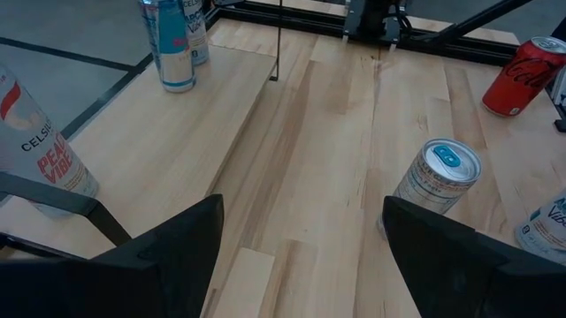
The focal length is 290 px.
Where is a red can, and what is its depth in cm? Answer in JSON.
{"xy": [525, 75], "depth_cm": 44.8}
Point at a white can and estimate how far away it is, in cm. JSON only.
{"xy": [40, 159], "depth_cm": 24.0}
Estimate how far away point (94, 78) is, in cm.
215.8
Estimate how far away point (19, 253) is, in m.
0.313
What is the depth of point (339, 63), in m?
0.603
